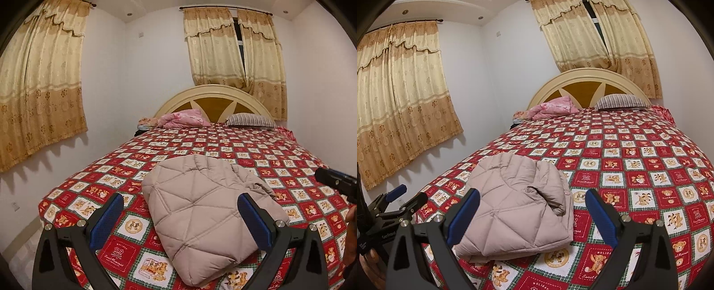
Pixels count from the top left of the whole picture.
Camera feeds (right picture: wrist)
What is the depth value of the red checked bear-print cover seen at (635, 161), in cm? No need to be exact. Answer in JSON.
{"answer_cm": 43}
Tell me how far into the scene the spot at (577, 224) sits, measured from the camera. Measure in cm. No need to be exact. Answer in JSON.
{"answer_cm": 28}
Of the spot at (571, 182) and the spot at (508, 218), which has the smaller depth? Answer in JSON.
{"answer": "spot at (508, 218)"}
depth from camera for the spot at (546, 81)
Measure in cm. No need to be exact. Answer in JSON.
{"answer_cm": 183}
